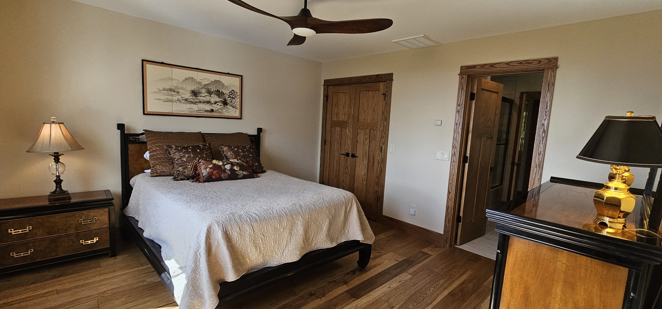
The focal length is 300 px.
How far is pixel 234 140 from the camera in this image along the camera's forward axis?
3.77m

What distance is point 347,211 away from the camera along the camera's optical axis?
8.56 feet

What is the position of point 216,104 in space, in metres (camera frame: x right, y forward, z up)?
(-1.44, 3.78, 0.63)

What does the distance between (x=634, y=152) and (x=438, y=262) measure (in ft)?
7.35

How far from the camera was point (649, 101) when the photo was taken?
222 centimetres

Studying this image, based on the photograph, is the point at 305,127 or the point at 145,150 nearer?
the point at 145,150

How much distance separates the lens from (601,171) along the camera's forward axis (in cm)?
241

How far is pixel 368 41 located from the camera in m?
3.50

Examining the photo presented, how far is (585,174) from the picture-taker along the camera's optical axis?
2480 mm

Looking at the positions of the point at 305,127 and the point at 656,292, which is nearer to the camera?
the point at 656,292

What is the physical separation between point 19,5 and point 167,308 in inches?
111

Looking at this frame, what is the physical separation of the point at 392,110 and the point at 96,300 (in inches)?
135

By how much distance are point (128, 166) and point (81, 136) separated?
18.8 inches

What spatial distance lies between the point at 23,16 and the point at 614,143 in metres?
4.18

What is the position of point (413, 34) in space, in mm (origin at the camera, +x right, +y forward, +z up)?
(872, 3122, 1270)

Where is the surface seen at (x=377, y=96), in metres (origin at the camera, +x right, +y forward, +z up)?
(0.63, 4.07, 0.80)

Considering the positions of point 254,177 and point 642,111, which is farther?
point 254,177

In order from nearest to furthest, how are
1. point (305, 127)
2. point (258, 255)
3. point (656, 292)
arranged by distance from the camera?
1. point (656, 292)
2. point (258, 255)
3. point (305, 127)

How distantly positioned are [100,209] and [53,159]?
72 cm

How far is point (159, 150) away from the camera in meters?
3.13

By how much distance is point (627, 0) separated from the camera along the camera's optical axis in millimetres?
2075

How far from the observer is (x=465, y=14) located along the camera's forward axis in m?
2.50

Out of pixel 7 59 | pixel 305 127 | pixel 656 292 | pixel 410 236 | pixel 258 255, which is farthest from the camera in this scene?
pixel 305 127
